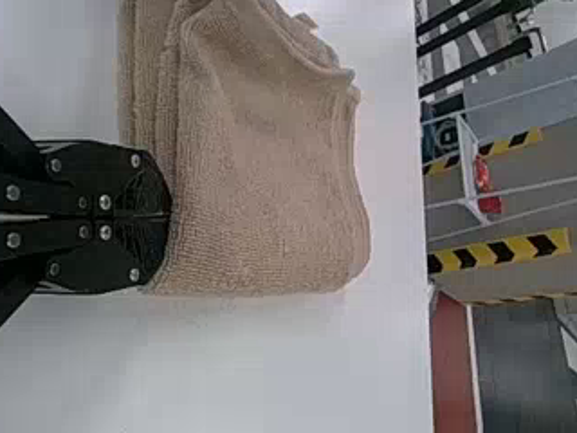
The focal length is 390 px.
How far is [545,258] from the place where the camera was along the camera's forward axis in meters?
1.891

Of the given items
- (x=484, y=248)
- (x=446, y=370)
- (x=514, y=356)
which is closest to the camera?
(x=484, y=248)

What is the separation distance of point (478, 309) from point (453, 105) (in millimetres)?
1637

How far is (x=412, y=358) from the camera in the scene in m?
0.402

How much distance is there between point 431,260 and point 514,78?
124.6 centimetres

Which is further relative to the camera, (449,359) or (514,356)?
(514,356)

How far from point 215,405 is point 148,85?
18.6cm

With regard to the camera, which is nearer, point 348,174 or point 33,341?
point 33,341

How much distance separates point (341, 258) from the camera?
0.295 meters

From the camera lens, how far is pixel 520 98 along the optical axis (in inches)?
87.16

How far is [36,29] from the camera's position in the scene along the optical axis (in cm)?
19.9

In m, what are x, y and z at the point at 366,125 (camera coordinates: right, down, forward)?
(0.092, -0.107, 0.456)

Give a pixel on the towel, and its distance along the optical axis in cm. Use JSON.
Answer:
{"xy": [269, 197], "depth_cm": 25.7}

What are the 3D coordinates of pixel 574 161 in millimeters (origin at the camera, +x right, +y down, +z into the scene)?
(1424, -274, 1875)

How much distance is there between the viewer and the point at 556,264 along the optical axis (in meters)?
1.938

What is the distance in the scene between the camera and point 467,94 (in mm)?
2524

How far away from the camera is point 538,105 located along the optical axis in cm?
212.4

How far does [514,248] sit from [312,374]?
198.4 cm
